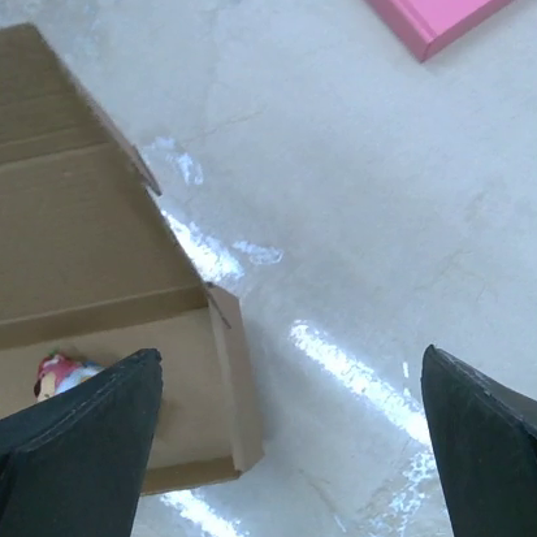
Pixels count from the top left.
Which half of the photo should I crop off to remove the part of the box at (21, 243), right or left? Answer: left
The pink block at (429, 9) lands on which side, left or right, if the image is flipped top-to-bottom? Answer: right
